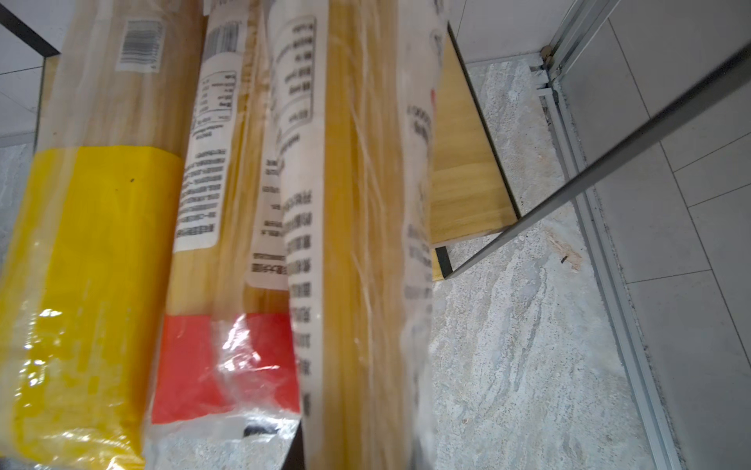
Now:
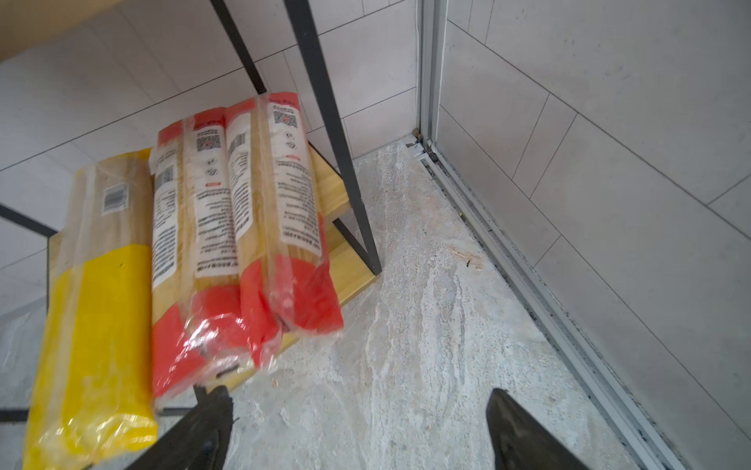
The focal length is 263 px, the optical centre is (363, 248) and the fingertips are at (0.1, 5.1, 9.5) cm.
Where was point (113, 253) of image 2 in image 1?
[123, 151]
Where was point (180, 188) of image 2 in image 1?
[246, 76]
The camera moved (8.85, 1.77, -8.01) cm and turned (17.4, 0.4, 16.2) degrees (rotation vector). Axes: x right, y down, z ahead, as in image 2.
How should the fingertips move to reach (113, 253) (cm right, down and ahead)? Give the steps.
Match in image 1: (123, 151)
Lens distortion: small, but non-square pixels can throw off triangulation
Depth ≈ 23.4 cm
Right of the camera ≈ -22.3 cm
Down from the camera ≈ 0.3 cm
Offset = (right, down, depth) - fingertips = (-22.3, 0.3, 23.4) - (0.1, 5.1, 9.5) = (-22.4, -4.8, 13.9) cm
Would closing now pinch that exact spot? no
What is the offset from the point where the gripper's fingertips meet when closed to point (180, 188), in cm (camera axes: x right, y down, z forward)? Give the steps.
Match in image 1: (246, 76)
Lens distortion: small
Without the rotation = (246, 76) rotated by (-17.4, -0.4, -16.2) degrees = (229, 206)
Shift in x = 229 - 180 = 49 px
Pixels from centre = 229 - 363 = -134 px
Depth = (focal length · move right - pixels from centre · move ahead) / shift = (263 · 8.85 - (-134) · (-8.01)) / 49 = (2327.55 - 1073.34) / 49 = 1254.21 / 49 = 25.6 cm
Right of the camera ≈ -17.8 cm
Down from the camera ≈ -5.5 cm
Offset = (right, down, depth) - fingertips = (-17.8, -5.5, 25.6) - (0.1, 5.1, 9.5) = (-17.9, -10.6, 16.1) cm
Would closing now pinch that exact spot? no
